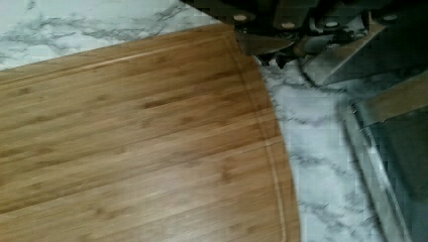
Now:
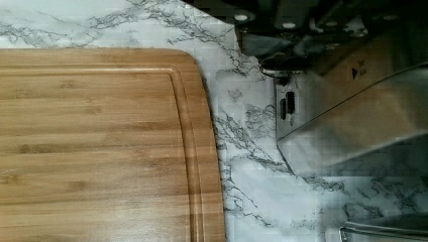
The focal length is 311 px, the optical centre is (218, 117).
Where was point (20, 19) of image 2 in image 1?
[109, 24]
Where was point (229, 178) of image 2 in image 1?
[273, 100]
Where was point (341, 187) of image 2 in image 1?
[345, 90]
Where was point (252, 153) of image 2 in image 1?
[284, 81]
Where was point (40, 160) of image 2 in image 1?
[160, 109]
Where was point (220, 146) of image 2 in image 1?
[264, 81]
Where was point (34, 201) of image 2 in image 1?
[164, 133]
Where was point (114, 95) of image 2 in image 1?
[191, 61]
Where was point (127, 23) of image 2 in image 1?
[181, 12]
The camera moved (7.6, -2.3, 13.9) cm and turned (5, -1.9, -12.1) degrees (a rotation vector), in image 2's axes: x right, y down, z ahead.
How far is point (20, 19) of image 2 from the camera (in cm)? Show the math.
In image 1: (109, 24)
Lens distortion: small
Without the rotation = (109, 24) rotated by (-5, 1.9, 12.1) degrees = (141, 35)
Disparity in x = 141 - 20 = 121 px
Pixels from centre = 141 - 218 = -77 px
Depth = (focal length * move right - pixels from centre * move ahead) / disparity = (311 * 7.6 - (-77) * 13.9) / 121 = (2363.6 - (-1070.3)) / 121 = 3433.9 / 121 = 28.4 cm
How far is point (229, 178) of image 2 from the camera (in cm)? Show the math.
In image 1: (273, 100)
Lens distortion: small
Without the rotation = (273, 100) rotated by (-5, 1.9, 12.1) degrees = (283, 140)
Disparity in x = 283 - 229 = 54 px
Pixels from centre = 283 - 218 = 65 px
Depth = (focal length * move right - pixels from centre * move ahead) / disparity = (311 * 7.6 - 65 * 13.9) / 54 = (2363.6 - 903.5) / 54 = 1460.1 / 54 = 27.0 cm
